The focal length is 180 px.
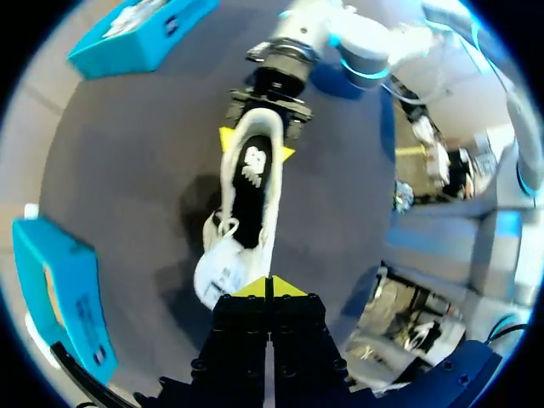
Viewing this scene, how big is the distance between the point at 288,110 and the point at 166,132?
221mm

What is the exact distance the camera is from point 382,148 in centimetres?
37.7

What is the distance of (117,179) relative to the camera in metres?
0.247

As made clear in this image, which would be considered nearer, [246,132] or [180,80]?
[246,132]

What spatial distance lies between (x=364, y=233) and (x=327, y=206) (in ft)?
0.384

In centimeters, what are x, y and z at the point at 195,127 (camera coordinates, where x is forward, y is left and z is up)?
(28.2, 13.7, 14.7)

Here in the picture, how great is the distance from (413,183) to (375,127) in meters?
1.646

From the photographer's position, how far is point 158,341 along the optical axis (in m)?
0.256

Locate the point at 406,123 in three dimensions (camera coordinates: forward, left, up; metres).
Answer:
(1.448, -1.564, 0.972)

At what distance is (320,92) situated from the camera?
0.337 metres

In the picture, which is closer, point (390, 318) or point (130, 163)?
point (130, 163)

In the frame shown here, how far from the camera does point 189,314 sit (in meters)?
0.278

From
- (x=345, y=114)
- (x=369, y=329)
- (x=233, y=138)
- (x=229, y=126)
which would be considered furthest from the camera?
(x=369, y=329)

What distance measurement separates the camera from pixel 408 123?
146.0 cm

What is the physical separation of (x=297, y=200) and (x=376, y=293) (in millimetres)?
987

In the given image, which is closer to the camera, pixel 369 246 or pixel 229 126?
pixel 229 126

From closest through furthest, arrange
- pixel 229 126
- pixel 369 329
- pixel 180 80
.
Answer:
pixel 229 126 → pixel 180 80 → pixel 369 329

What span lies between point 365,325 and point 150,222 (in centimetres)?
193.3

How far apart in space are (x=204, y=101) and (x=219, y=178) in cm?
16.0

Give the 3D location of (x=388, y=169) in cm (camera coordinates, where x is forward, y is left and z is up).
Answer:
(38.0, -29.9, 9.9)

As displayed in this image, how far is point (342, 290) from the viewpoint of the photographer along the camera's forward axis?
1.146 ft

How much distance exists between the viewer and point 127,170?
253 millimetres

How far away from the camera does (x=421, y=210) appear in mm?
575
